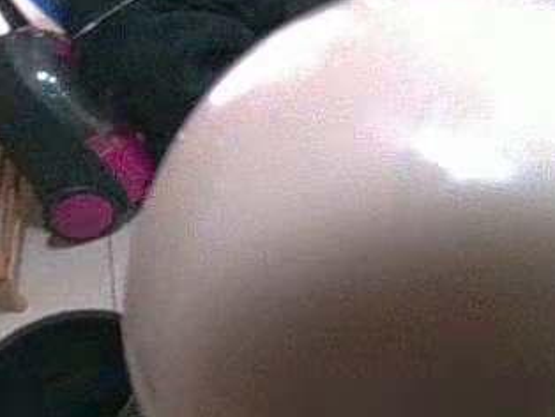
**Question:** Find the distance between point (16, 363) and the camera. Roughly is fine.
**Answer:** 705 mm

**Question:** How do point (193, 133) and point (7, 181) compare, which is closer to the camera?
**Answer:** point (193, 133)

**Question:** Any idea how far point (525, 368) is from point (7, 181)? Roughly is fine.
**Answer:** 1137 mm

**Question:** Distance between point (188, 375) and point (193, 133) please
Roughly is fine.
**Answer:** 21 mm

